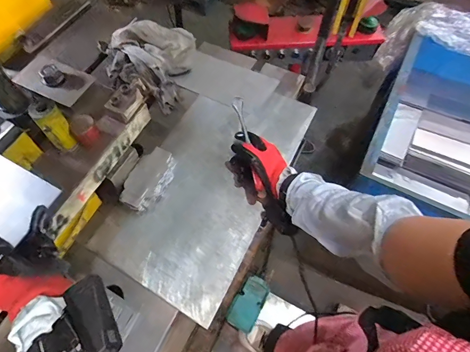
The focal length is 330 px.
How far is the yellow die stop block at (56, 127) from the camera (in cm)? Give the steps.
Endpoints: (34, 99), (74, 149)
True size ≈ 10.4 cm
Apparent size = √((74 − 34)² + (149 − 99)²) = 64 px
Depth = focal length × true size ÷ apparent size = 330 × 10.4 ÷ 64 = 53.6 cm
